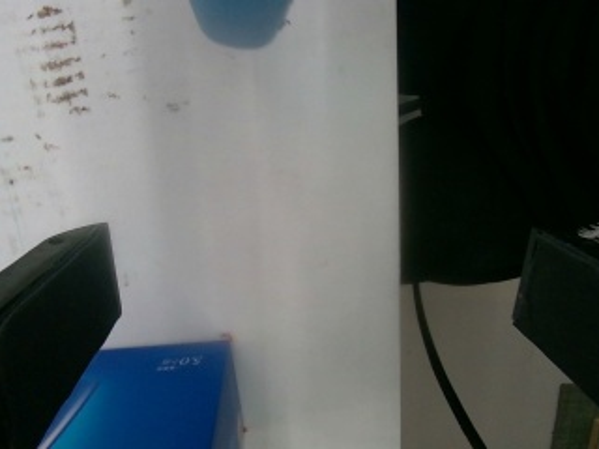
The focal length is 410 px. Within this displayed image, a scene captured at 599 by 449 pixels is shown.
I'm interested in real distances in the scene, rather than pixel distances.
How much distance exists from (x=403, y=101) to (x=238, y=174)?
0.265m

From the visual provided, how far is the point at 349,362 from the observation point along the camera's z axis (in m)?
0.354

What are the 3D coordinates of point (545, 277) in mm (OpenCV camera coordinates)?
(50, 11, 85)

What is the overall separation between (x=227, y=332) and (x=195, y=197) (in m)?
0.117

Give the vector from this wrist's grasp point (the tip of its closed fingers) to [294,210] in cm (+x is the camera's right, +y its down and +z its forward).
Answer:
(-0.7, -1.8, 20.2)

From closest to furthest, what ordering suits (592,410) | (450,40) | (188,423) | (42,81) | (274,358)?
(188,423)
(42,81)
(274,358)
(450,40)
(592,410)

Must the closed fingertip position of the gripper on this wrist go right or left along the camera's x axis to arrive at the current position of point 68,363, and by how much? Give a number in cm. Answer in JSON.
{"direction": "left", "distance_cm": 4.5}

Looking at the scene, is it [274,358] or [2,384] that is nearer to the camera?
[2,384]

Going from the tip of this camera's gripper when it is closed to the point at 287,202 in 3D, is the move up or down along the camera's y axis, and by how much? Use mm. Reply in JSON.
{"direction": "up", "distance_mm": 24}

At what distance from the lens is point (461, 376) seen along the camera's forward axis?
114.9 centimetres

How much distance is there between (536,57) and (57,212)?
1.385ft

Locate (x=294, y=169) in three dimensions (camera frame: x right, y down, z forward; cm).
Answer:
(-0.4, -4.2, 30.8)

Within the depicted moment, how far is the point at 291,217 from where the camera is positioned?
318 mm

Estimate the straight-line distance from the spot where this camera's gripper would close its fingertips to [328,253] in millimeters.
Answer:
215

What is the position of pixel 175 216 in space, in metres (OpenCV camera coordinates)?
(-0.097, -0.007, 0.310)

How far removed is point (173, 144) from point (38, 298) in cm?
24.9

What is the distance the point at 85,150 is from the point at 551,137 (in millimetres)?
403

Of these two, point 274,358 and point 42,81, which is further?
point 274,358

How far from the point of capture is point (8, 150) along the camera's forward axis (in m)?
0.288

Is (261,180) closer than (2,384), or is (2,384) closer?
(2,384)

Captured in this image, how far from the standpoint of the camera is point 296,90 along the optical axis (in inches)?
11.58

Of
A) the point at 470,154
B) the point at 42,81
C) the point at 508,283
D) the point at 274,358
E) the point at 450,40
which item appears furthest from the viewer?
the point at 508,283

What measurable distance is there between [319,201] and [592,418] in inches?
52.18

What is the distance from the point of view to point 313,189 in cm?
31.3

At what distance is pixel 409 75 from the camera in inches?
18.00

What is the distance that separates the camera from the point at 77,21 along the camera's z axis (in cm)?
27.1

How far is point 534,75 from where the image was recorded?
371 mm
